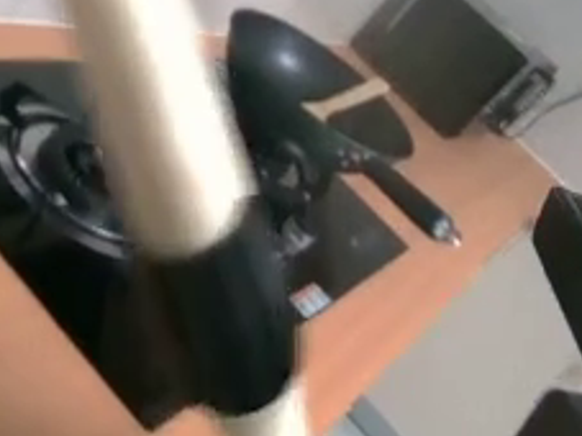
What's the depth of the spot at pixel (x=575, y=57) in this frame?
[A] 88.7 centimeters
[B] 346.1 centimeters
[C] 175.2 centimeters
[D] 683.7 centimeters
C
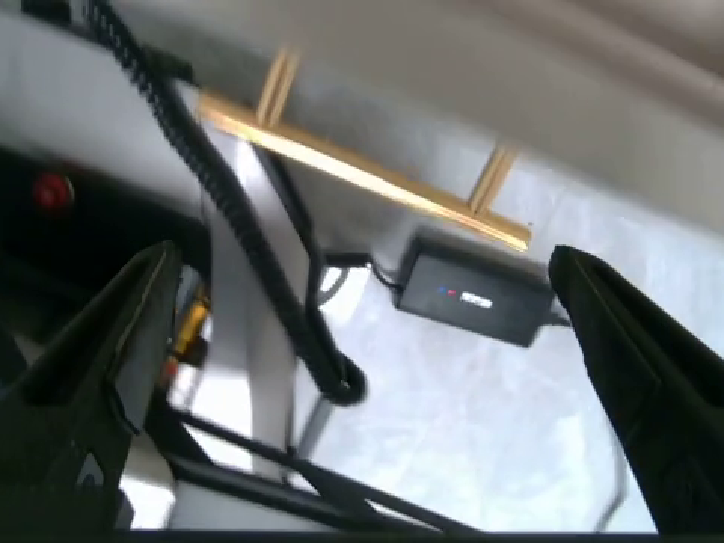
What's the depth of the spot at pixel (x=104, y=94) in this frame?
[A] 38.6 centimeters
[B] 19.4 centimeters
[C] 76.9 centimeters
A
